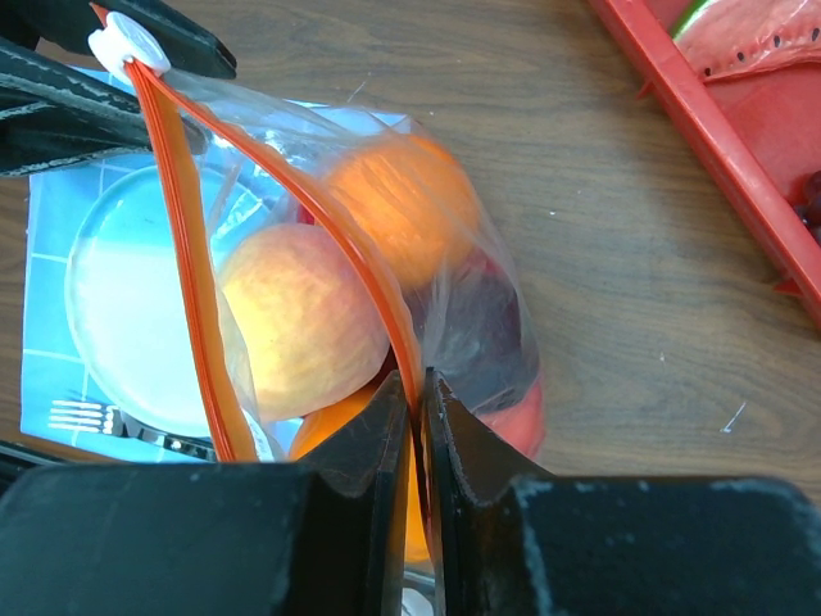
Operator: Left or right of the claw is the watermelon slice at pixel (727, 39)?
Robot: right
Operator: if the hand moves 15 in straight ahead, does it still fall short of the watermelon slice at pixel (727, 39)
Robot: no
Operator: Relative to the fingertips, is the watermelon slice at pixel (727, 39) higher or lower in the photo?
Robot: higher
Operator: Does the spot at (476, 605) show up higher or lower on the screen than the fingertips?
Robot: lower
